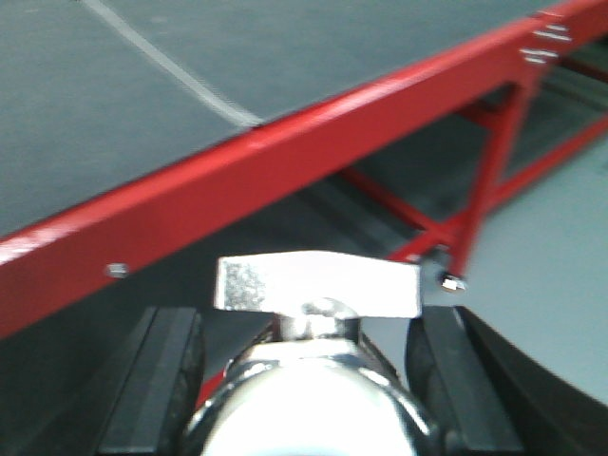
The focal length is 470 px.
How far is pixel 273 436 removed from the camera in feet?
0.264

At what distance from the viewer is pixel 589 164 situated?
7.130ft

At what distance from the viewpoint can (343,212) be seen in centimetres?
197.5

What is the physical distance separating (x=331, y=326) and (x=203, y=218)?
0.476 meters

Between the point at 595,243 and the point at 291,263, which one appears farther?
the point at 595,243

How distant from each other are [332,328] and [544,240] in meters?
1.997

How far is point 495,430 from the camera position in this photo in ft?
0.267

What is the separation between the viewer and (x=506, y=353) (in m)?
0.096

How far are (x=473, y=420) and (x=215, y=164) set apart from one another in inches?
19.11

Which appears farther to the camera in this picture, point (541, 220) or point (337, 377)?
point (541, 220)

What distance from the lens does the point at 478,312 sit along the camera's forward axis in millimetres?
1651

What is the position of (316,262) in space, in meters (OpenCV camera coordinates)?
(0.003, 0.012, 0.114)

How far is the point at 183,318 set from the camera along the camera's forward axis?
0.375 feet

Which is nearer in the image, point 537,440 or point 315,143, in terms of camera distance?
point 537,440

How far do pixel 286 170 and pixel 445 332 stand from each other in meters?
0.511

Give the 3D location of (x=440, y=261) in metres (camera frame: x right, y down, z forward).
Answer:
(0.526, 0.190, 1.812)

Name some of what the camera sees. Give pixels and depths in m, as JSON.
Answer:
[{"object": "valve", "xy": [313, 418], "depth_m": 0.083}]

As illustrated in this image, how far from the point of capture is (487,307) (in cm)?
166.9
